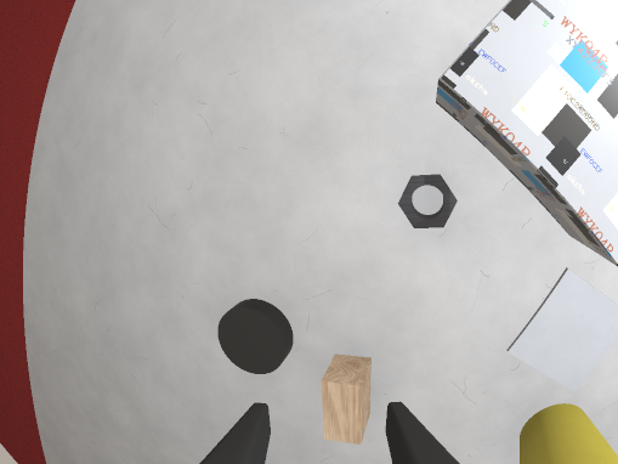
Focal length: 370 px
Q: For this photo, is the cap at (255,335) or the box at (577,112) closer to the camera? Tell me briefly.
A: That would be the box.
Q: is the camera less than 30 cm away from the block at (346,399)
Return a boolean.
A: true
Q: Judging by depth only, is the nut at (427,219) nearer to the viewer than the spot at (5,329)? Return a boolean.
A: true
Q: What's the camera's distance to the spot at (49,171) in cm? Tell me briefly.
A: Approximately 34.6 cm.
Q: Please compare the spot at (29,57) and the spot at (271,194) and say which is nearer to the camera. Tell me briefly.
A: The spot at (271,194) sits closer.
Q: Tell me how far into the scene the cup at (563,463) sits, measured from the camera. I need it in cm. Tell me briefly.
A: It's about 16.0 cm away.
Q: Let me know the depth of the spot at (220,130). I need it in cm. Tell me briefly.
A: Its depth is about 26.8 cm.
